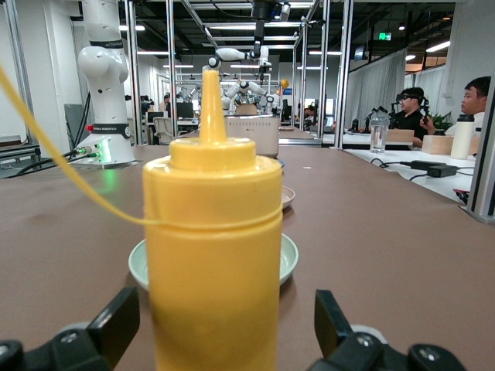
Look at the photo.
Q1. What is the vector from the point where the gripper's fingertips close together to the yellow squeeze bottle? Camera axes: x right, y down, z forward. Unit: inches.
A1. (-0.1, -2.3, -2.3)

